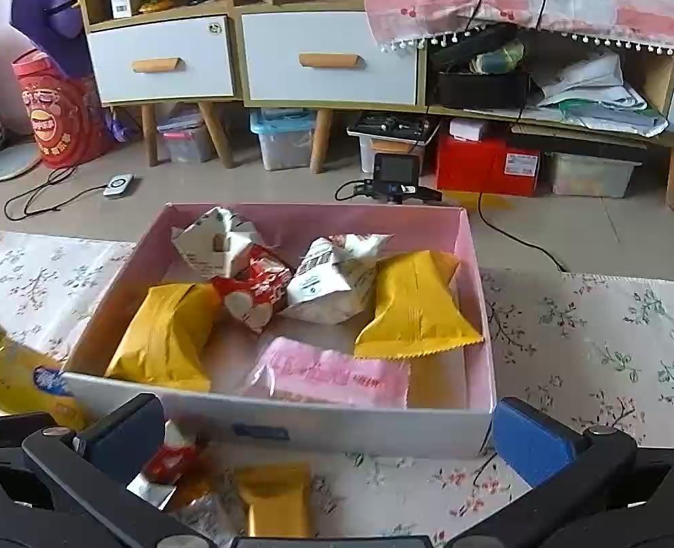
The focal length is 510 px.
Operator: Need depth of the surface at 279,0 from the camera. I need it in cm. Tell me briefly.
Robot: Around 90.8 cm.
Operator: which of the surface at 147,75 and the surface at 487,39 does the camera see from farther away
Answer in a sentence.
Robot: The farther one is the surface at 147,75.
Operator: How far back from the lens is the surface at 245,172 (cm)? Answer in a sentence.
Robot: The camera is 120.8 cm from the surface at 245,172.
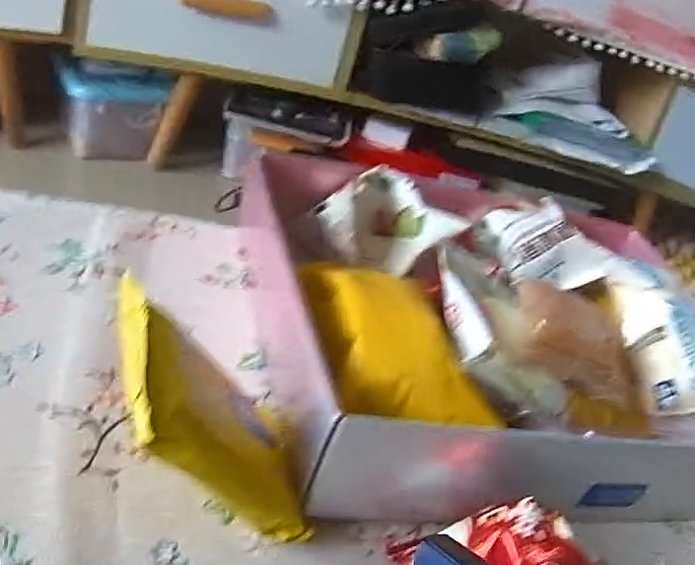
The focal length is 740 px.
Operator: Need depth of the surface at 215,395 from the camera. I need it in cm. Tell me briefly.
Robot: Around 21.2 cm.
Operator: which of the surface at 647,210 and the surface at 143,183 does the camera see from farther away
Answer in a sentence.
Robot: The farther one is the surface at 647,210.
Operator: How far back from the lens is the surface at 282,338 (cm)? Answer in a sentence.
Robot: The camera is 27.8 cm from the surface at 282,338.
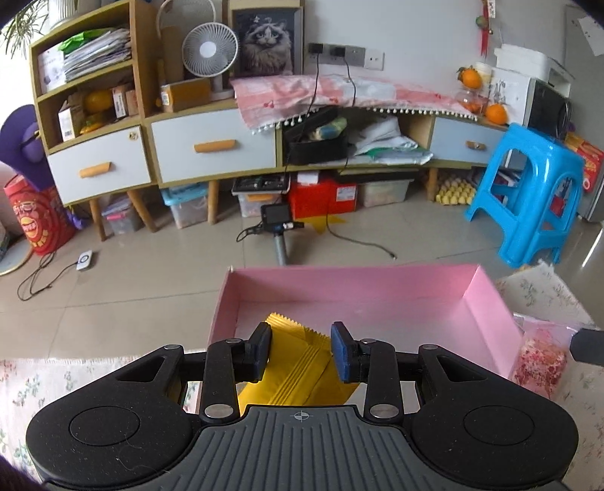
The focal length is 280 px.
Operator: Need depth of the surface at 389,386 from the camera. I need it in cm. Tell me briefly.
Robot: Around 6.9 cm.
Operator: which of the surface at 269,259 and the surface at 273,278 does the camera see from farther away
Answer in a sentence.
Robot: The farther one is the surface at 269,259.
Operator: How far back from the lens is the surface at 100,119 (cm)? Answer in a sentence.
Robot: The camera is 66.5 cm from the surface at 100,119.
